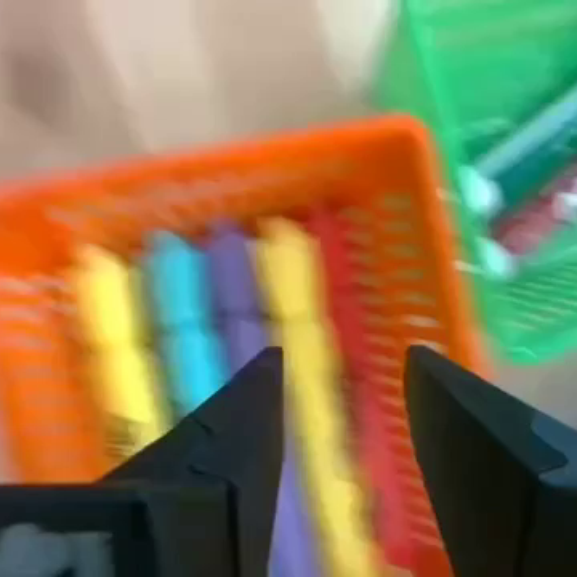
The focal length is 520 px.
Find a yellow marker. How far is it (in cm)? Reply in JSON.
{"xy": [121, 361], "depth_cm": 15.0}
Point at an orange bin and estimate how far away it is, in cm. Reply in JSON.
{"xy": [359, 165], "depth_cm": 13.9}
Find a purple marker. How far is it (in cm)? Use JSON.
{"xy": [234, 282], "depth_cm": 15.4}
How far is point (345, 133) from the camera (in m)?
0.12
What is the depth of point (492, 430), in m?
0.07
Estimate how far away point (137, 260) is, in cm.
15.8
